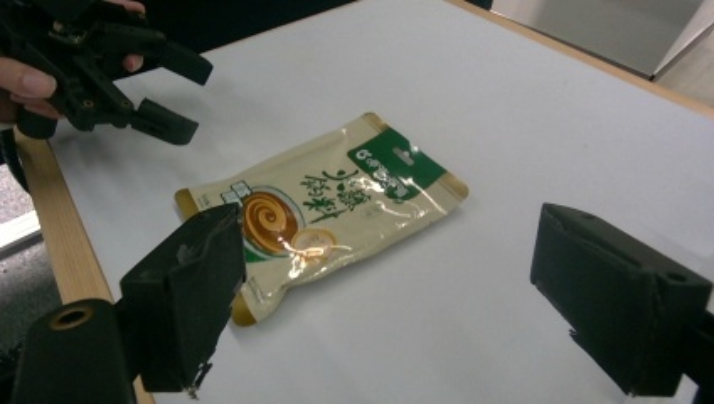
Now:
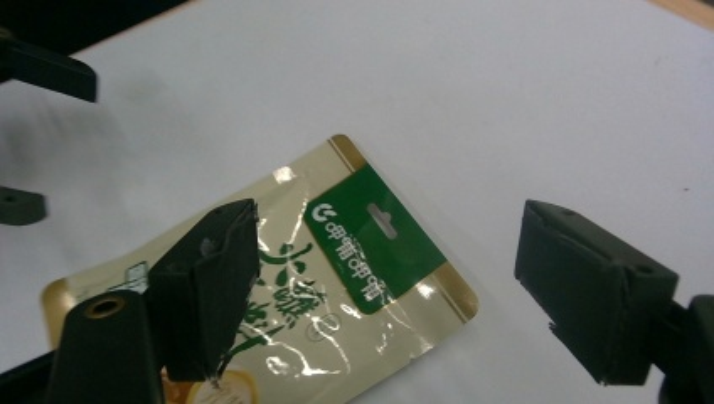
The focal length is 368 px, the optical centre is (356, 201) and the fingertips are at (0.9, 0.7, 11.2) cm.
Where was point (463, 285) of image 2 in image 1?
[460, 183]
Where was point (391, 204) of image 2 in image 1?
[409, 147]
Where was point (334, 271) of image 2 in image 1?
[374, 183]
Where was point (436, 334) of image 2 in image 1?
[444, 208]
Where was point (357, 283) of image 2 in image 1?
[391, 189]
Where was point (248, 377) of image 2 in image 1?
[328, 233]
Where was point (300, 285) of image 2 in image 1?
[353, 191]
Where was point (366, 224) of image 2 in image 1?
[392, 158]
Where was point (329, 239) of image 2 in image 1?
[369, 167]
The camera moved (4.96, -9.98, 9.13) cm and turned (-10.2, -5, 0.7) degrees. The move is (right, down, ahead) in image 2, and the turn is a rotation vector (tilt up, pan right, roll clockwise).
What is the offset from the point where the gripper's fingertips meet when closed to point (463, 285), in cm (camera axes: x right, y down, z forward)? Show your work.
Same point in image 1: (460, 183)
Lens distortion: small
Corrected for the turn = (460, 183) rotated by (10.2, 5, -0.7) degrees = (498, 113)
Shift in y = 113 - 285 = -172 px
Pixels from centre = 113 - 201 = -88 px
Depth = (focal length * move down - pixels from centre * move ahead) / shift = (368 * (-9.98) - (-88) * 9.13) / (-172) = (-3672.64 - (-803.44)) / (-172) = -2869.2 / (-172) = 16.7 cm
Right of the camera = (x - centre x) * depth / focal length = (463 - 356) * 16.7 / 368 = 4.9 cm
Down from the camera = (y - centre y) * depth / focal length = (285 - 201) * 16.7 / 368 = 3.8 cm
Offset = (right, down, depth) - fingertips = (4.9, 3.8, 16.7) - (0.9, 0.7, 11.2) = (4.0, 3.1, 5.5) cm
Is that point where the fingertips would close? no
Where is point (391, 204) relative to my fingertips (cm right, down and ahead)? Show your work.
Same point in image 1: (409, 147)
Lens distortion: small
Corrected for the turn = (409, 147) rotated by (10.2, 5, -0.7) degrees = (444, 75)
Shift in y = 75 - 204 = -129 px
Pixels from centre = 75 - 201 = -126 px
Depth = (focal length * move down - pixels from centre * move ahead) / shift = (368 * (-9.98) - (-126) * 9.13) / (-129) = (-3672.64 - (-1150.38)) / (-129) = -2522.26 / (-129) = 19.6 cm
Right of the camera = (x - centre x) * depth / focal length = (391 - 356) * 19.6 / 368 = 1.9 cm
Down from the camera = (y - centre y) * depth / focal length = (204 - 201) * 19.6 / 368 = 0.2 cm
Offset = (right, down, depth) - fingertips = (1.9, 0.2, 19.6) - (0.9, 0.7, 11.2) = (1.0, -0.5, 8.4) cm
Is that point where the fingertips would close? no
